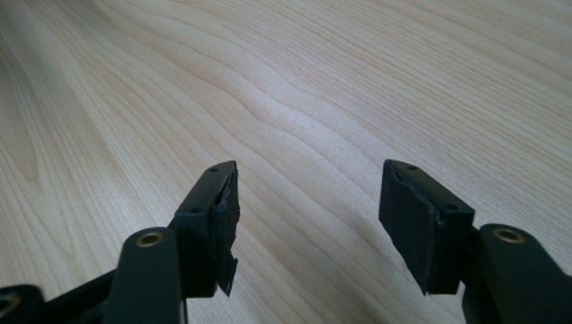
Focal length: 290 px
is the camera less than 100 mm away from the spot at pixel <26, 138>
no
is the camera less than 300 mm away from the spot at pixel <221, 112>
yes
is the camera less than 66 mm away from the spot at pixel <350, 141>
no
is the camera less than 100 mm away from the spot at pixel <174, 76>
no
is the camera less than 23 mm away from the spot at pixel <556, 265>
no
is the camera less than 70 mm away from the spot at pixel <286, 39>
no
